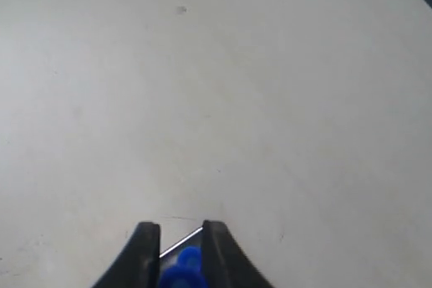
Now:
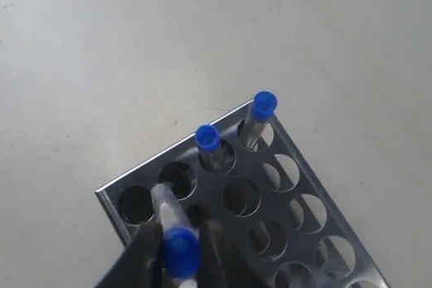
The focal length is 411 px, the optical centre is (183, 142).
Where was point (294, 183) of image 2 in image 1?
out of view
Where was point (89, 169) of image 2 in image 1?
out of view
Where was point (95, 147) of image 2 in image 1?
[33, 270]
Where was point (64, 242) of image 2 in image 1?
out of view
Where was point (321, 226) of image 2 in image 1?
out of view
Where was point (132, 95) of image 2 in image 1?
[77, 205]
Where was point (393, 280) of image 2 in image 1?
out of view
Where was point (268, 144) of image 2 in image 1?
hidden
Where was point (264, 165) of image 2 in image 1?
out of view
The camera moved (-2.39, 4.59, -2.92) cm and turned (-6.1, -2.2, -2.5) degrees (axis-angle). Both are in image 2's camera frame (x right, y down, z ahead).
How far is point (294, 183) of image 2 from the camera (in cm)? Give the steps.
Same point in image 1: out of view, so can't triangulate
Depth ~ 22.8 cm
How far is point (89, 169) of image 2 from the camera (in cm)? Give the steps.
Same point in image 1: out of view, so can't triangulate
Depth ~ 30.7 cm
